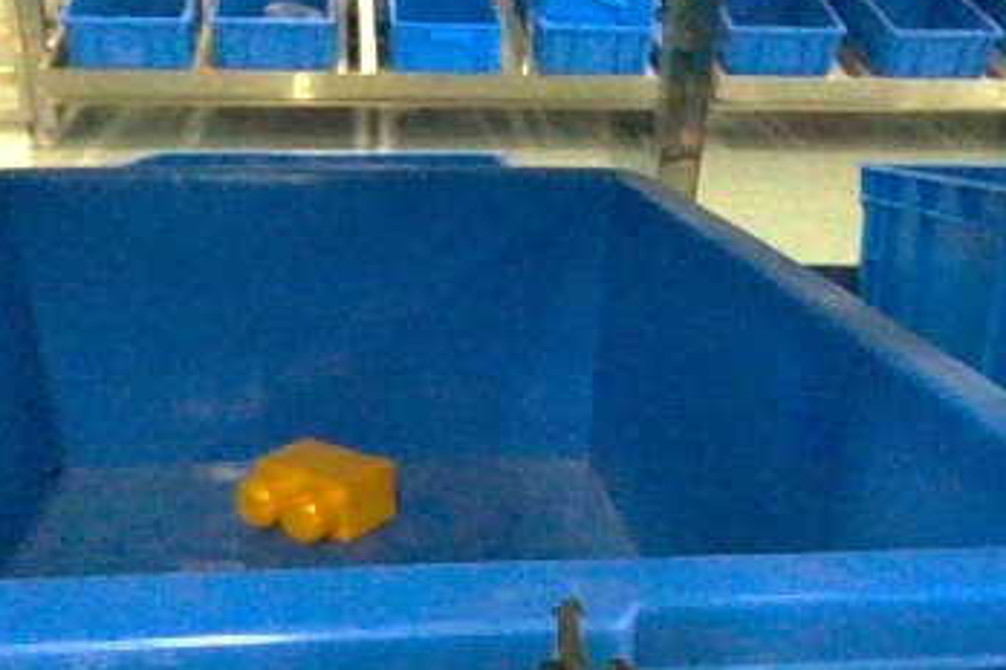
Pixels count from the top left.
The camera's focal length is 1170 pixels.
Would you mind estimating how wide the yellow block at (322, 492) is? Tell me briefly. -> The physical width of the yellow block at (322, 492) comes out to 7.8 cm.
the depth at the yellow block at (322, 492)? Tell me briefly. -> The yellow block at (322, 492) appears at a camera distance of 57.0 cm.
